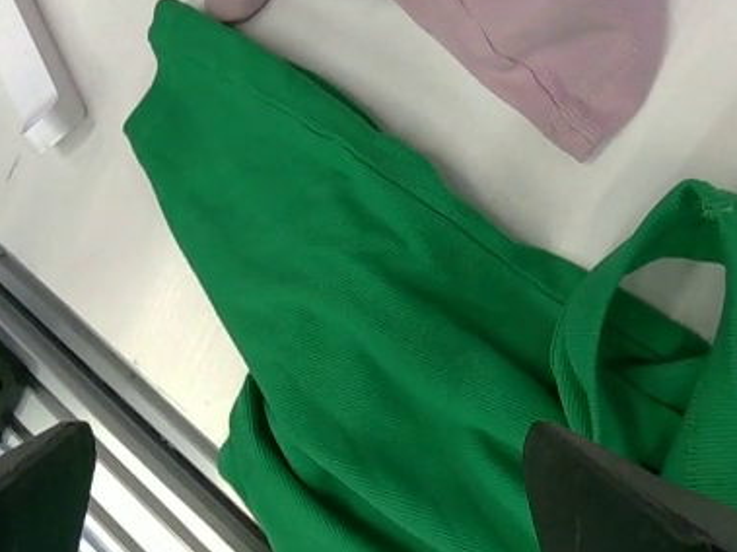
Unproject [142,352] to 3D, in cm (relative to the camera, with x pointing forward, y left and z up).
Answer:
(39.3, 11.9, -4.1)

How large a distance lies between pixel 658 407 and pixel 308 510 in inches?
5.71

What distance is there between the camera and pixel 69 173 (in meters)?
0.42

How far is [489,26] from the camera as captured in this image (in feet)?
1.00

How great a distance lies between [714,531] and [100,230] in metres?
0.37

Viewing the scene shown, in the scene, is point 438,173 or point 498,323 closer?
point 498,323

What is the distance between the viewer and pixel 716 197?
0.837ft

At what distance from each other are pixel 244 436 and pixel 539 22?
20.5 centimetres

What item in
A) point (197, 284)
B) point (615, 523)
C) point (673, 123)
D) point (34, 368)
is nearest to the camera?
point (615, 523)

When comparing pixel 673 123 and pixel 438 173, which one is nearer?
pixel 673 123

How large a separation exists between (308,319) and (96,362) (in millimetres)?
167

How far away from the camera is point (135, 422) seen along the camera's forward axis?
0.41 meters

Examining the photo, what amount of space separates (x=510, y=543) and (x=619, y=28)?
0.654 feet

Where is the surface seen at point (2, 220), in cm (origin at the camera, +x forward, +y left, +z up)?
(43.8, 21.5, 3.3)

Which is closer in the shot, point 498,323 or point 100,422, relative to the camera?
point 498,323

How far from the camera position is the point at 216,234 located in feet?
1.13

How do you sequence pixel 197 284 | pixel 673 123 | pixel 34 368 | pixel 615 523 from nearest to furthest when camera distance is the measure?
pixel 615 523, pixel 673 123, pixel 197 284, pixel 34 368

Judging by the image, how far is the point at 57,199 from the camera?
0.42 meters

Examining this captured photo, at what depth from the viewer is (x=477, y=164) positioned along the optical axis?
328 mm

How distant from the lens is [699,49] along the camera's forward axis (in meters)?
0.30

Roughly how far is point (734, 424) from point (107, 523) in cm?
31.4

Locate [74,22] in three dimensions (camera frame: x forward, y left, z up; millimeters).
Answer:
(420, 162, 139)

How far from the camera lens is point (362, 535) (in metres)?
0.31
